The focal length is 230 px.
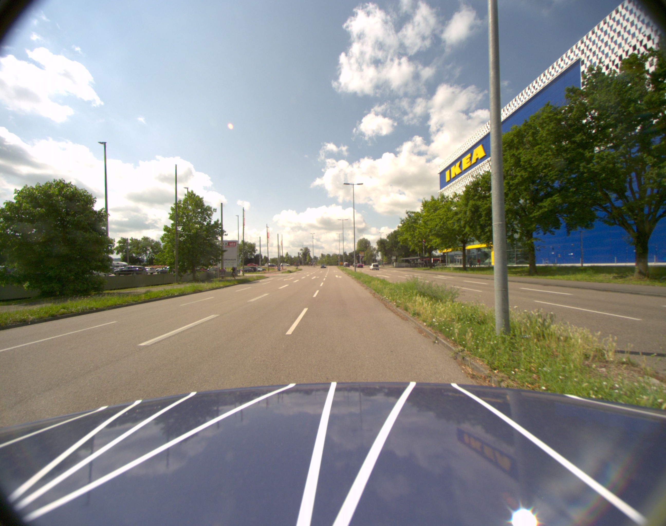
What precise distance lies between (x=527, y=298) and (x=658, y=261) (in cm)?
3130

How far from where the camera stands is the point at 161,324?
7388 mm

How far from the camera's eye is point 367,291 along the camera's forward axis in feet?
45.0

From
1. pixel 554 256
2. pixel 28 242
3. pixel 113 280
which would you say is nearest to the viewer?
pixel 28 242

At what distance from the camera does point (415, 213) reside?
47809 mm

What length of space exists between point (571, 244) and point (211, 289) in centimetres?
4851

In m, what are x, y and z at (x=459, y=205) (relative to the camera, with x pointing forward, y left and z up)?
(32.48, -17.39, 8.39)

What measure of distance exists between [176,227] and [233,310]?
17.5 meters

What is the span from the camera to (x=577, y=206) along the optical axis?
18.9m

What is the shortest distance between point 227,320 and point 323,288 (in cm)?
911

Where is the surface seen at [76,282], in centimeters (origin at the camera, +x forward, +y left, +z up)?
(1352, 1491, -97)

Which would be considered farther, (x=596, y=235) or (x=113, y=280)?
(x=596, y=235)

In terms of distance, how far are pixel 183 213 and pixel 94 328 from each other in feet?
69.8

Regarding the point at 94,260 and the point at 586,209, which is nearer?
the point at 94,260

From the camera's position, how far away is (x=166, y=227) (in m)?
23.8

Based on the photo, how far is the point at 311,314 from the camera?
797cm

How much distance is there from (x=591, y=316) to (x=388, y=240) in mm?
70074

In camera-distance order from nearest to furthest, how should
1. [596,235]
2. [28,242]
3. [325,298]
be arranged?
[325,298] → [28,242] → [596,235]

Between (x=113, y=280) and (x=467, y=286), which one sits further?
(x=113, y=280)

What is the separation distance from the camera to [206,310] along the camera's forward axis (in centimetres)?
958

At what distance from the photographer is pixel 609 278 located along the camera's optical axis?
58.0 ft

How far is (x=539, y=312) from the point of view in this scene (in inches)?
298

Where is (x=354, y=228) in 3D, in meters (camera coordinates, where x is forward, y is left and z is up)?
(31.22, -2.71, 4.97)
